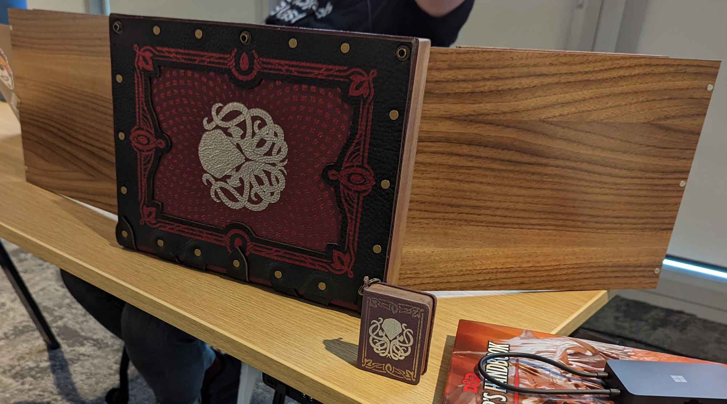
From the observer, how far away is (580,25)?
5.46 ft

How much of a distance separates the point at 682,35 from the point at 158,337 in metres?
1.68

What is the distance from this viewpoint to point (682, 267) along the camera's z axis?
1.75 m

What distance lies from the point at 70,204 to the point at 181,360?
338mm

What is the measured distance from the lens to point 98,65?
2.52 ft

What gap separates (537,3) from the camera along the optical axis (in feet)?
5.64

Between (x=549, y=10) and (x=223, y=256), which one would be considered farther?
(x=549, y=10)

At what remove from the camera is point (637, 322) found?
174 cm

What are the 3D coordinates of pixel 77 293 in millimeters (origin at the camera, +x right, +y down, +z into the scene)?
(-619, 197, 1099)

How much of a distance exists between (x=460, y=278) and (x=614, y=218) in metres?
0.20

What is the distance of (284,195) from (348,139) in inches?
4.3

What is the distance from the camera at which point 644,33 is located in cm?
162

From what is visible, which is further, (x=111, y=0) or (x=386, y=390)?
(x=111, y=0)

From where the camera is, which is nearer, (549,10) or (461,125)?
(461,125)

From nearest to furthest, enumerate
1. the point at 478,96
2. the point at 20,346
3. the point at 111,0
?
the point at 478,96 → the point at 20,346 → the point at 111,0

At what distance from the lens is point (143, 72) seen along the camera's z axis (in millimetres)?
637

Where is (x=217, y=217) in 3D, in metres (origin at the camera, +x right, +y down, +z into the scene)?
(-0.18, 0.02, 0.64)

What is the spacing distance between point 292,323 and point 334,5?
2.13 ft

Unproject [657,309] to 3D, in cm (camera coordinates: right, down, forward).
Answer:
(101, 37, 175)

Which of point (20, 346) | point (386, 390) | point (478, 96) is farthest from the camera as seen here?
point (20, 346)

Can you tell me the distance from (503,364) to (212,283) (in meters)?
0.37

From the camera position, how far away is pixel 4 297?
186 cm

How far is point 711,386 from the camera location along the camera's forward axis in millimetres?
439
